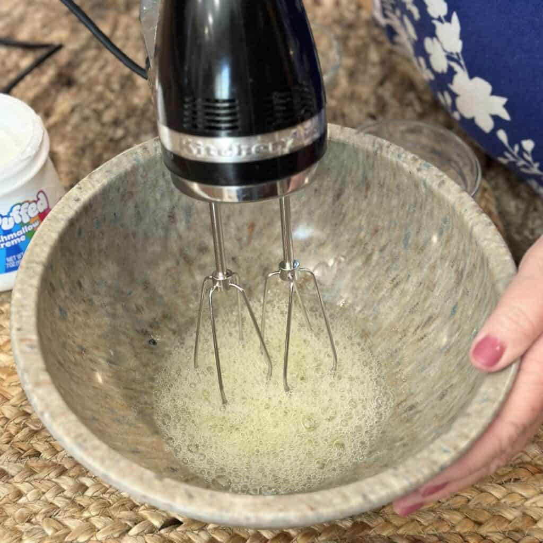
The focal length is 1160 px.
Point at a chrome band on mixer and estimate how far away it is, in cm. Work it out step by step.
Pixel: (244, 143)
Opposite edges: (167, 150), (324, 132)
Span in pixels = √((324 − 167)² + (150 − 132)²) = 158 px
Physical span ≈ 7.2 cm
Depth = focal length × physical span / span in pixels = 1160 × 7.2 / 158 = 52.9 cm
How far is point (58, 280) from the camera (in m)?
0.641
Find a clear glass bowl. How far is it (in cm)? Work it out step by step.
Pixel: (432, 149)
Opposite edges: (371, 122), (480, 175)
Span in pixels = √((480 − 371)² + (175 − 122)²) = 121 px
Physical span ≈ 9.3 cm
Depth = focal length × physical span / span in pixels = 1160 × 9.3 / 121 = 89.2 cm
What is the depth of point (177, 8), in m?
0.523
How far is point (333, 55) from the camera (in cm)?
95.0
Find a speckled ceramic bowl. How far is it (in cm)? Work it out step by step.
Pixel: (152, 297)
Opposite edges: (11, 331), (494, 304)
Span in pixels = √((494 − 11)² + (331 − 304)²) = 484 px
Physical span ≈ 27.9 cm
Depth = focal length × physical span / span in pixels = 1160 × 27.9 / 484 = 66.9 cm
